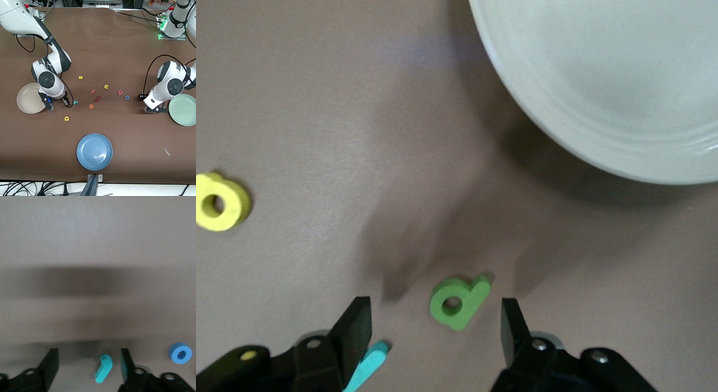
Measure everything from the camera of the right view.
Operator: Is the gap between the camera and the beige plate at 603,80 smaller than 200 mm? Answer yes or no.
Robot: yes
Operator: distance from the beige plate at 603,80 to the surface at 521,42? Use a full sentence.
Robot: Taking depth into account, the beige plate at 603,80 and the surface at 521,42 are 45 mm apart.
Operator: Distance of the surface at 294,224 from the lens? Use a full sentence.
Robot: The surface at 294,224 is at a depth of 161 mm.
Operator: Please give distance of the surface at 539,108 from the surface at 618,16. Use a full sentence.
Robot: The surface at 618,16 lies at a distance from the surface at 539,108 of about 64 mm.
